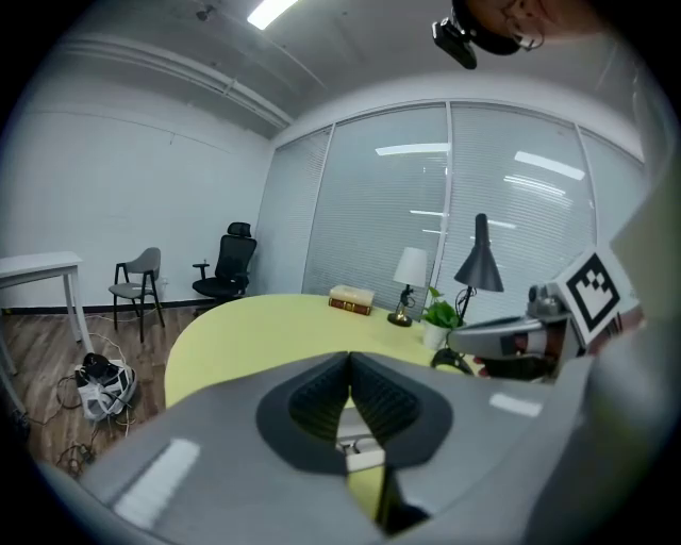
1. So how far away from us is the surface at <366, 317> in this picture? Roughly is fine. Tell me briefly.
About 767 mm from the camera.
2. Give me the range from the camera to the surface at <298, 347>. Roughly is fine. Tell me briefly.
I'd say 428 mm.
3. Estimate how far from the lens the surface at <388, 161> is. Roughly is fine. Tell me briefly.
Depth: 1067 mm.
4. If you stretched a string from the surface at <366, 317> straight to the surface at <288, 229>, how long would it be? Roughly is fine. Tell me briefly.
It's about 1321 mm.
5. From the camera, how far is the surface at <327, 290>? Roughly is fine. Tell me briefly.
It's roughly 1349 mm from the lens.
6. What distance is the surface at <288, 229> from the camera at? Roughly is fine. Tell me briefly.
I'd say 1654 mm.
